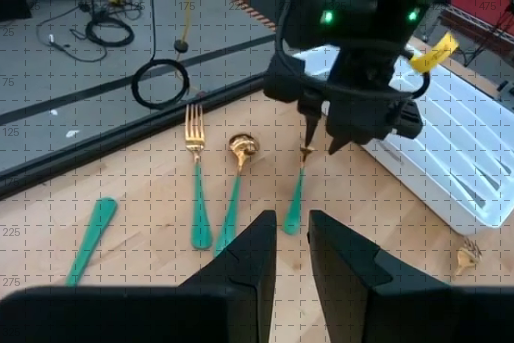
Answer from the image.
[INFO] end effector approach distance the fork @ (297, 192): 275 mm
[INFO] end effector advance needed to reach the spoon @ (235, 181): 268 mm
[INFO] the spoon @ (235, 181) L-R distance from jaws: Left 48 mm
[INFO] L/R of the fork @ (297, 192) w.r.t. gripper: Right
